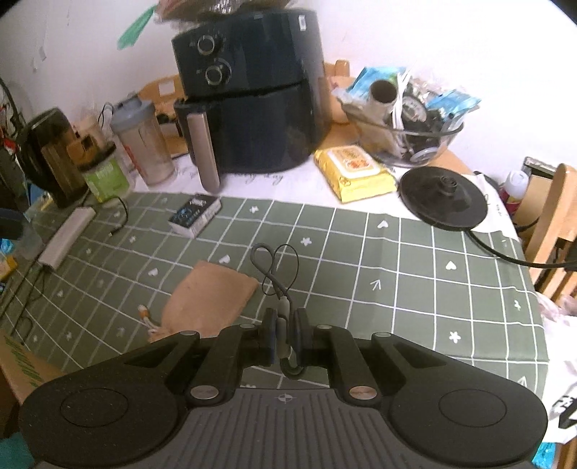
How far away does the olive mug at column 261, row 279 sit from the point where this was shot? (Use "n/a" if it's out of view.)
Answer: n/a
Measured from the camera, is pixel column 93, row 157 farther than the green checked cloth at column 415, row 289? (Use "n/a" if it's out of view.)
Answer: yes
Find the tan pouch. Give the pixel, then the depth in meters. (Use "n/a" if it's out of view.)
Answer: column 213, row 299, 0.302 meters
